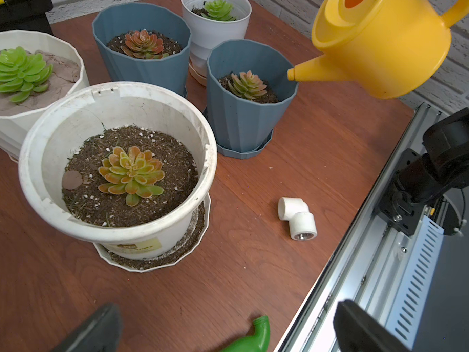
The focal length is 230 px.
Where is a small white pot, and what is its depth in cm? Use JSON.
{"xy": [210, 31], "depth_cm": 40.6}
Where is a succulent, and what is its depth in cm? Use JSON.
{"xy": [21, 72], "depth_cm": 25.3}
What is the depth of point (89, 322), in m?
0.080
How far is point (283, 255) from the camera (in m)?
0.338
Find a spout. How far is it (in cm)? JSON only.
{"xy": [319, 69], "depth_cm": 28.2}
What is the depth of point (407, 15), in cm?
20.2
